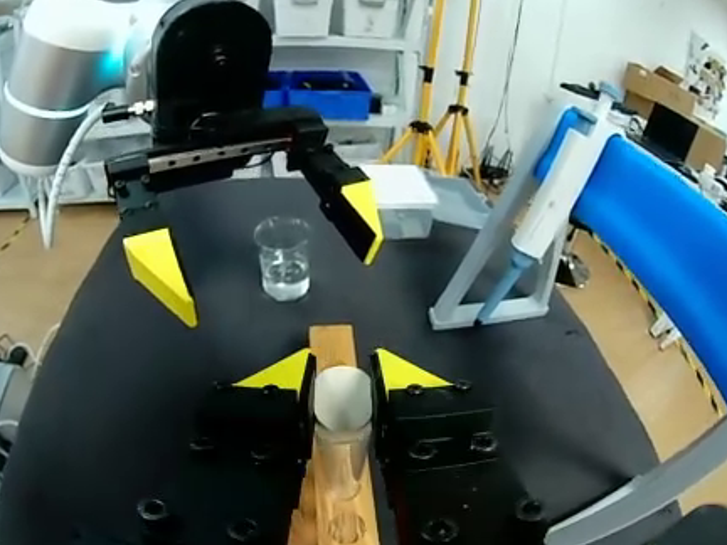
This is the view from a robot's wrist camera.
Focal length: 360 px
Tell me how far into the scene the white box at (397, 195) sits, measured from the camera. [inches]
The camera is 20 in from the white box at (397, 195).
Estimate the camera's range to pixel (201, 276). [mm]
The camera is 442 mm from pixel (201, 276).
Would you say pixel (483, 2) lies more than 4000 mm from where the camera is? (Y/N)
N.
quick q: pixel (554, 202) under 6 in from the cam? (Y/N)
N.
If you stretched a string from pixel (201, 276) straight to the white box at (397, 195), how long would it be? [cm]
Roughly 30 cm.
